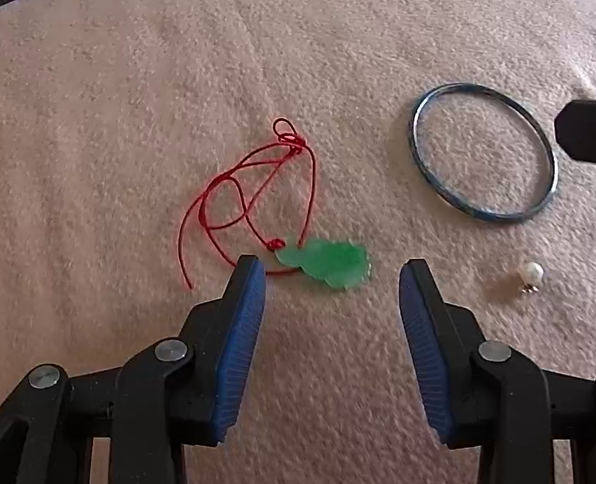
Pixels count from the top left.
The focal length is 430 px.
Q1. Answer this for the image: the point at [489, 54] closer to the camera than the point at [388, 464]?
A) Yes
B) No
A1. B

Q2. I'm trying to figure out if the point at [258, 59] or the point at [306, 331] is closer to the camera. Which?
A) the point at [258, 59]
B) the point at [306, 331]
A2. B

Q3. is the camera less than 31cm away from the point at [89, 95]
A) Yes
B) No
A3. A

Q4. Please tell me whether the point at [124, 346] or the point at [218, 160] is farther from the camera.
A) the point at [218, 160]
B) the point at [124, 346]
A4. A

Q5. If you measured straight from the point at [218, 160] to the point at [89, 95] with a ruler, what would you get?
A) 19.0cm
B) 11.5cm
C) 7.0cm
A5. C

